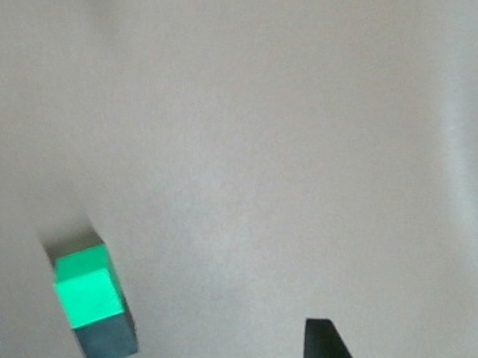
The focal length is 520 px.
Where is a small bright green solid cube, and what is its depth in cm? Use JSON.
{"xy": [87, 286], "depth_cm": 32.3}
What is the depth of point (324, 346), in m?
0.132
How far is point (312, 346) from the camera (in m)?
0.141
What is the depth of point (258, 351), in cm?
40.2
